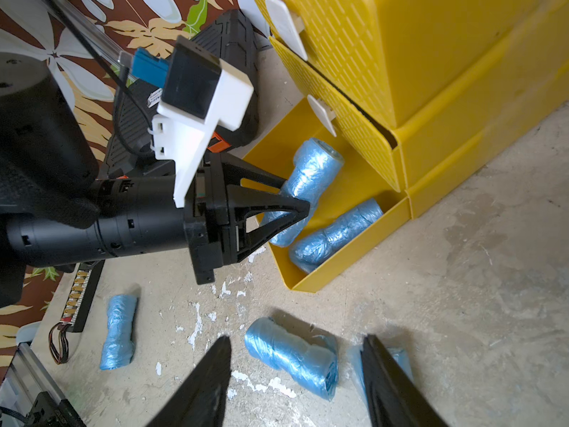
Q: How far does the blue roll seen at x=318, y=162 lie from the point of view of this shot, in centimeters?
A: 20.1 centimeters
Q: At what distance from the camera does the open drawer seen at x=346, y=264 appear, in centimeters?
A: 25.4 centimeters
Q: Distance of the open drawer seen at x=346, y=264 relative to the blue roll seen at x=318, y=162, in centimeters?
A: 11.2 centimeters
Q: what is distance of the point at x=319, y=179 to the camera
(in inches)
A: 8.1 inches
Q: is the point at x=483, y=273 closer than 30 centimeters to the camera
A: yes
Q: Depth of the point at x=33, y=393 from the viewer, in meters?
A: 0.510 meters
